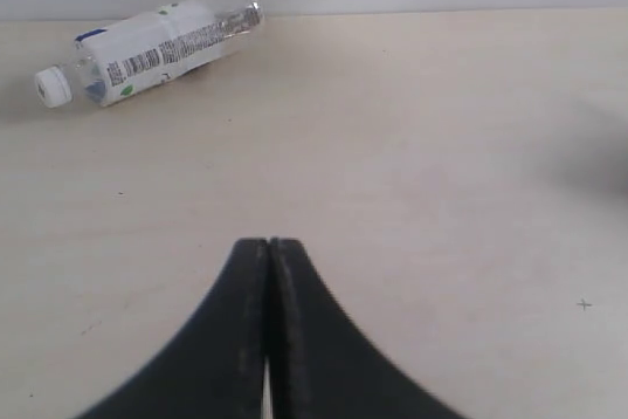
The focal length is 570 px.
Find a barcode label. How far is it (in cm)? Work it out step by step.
Position in the image: (146, 60)
Edge pixels: (125, 69), (158, 56)
Span in the image = sqrt((158 - 125)**2 + (69 - 56)**2) = 35 px
Actual span ~ 3.0 cm
Distance from the camera = focal length * actual span / span in the image = 570 * 3.0 / 35 = 48.9 cm
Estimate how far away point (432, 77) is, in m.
0.578
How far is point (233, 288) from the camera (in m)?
0.093
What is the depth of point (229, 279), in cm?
9.6
